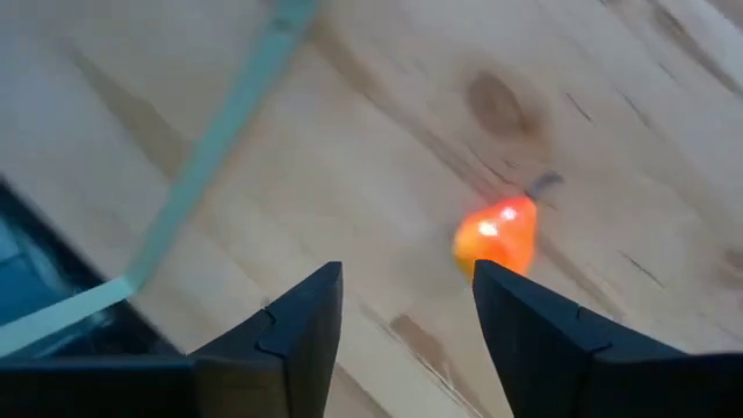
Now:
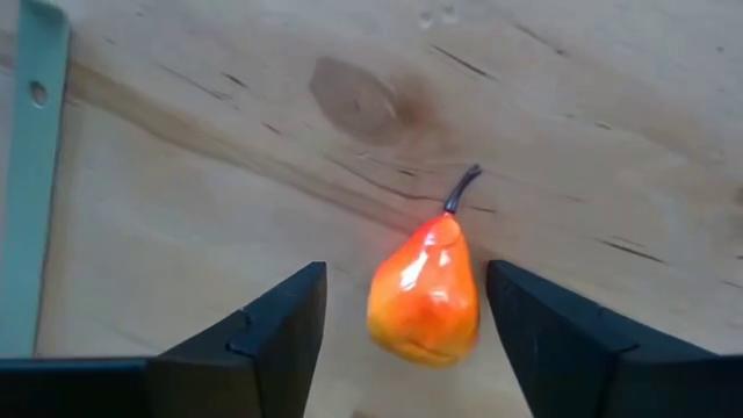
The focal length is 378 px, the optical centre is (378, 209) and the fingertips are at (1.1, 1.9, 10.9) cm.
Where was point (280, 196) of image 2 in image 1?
[414, 151]
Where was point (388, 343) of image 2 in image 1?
[466, 262]
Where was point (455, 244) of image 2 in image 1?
[527, 218]
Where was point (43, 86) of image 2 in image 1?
[291, 23]
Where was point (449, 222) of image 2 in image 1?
[527, 204]
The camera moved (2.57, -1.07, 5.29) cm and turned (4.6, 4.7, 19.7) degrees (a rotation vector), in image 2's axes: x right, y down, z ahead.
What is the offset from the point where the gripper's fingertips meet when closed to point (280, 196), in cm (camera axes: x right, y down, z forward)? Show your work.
Same point in image 1: (414, 151)
Lens distortion: small
With the camera's turn undone = (414, 151) rotated by (-4.6, -4.7, -19.7) degrees = (367, 178)
Shift in x = 367 - 280 = 87 px
Pixels from centre = 367 - 378 = -11 px
Depth = (focal length · move right - pixels from centre · move ahead) / shift = (378 · 2.57 - (-11) · 5.29) / 87 = (971.46 - (-58.19)) / 87 = 1029.65 / 87 = 11.8 cm
Right of the camera = (x - centre x) · depth / focal length = (280 - 378) · 11.8 / 378 = -3.1 cm
Down from the camera = (y - centre y) · depth / focal length = (196 - 209) · 11.8 / 378 = -0.4 cm
From the fingertips = (right, down, depth) - fingertips = (-3.1, -0.4, 11.8) - (1.1, 1.9, 10.9) = (-4.2, -2.3, 0.9) cm
Would the fingertips close on that exact spot? no
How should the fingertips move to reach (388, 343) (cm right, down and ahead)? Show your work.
Same point in image 1: (466, 262)
Lens distortion: small
With the camera's turn undone = (466, 262) rotated by (-4.6, -4.7, -19.7) degrees = (453, 264)
Shift in y = 264 - 343 = -79 px
Pixels from centre = 264 - 209 = 55 px
Depth = (focal length · move down - pixels from centre · move ahead) / shift = (378 · (-1.07) - 55 · 5.29) / (-79) = (-404.46 - 290.95) / (-79) = -695.41 / (-79) = 8.8 cm
Right of the camera = (x - centre x) · depth / focal length = (388 - 378) · 8.8 / 378 = 0.2 cm
Down from the camera = (y - centre y) · depth / focal length = (343 - 209) · 8.8 / 378 = 3.1 cm
From the fingertips = (right, down, depth) - fingertips = (0.2, 3.1, 8.8) - (1.1, 1.9, 10.9) = (-0.9, 1.2, -2.1) cm
Would the fingertips close on that exact spot? yes
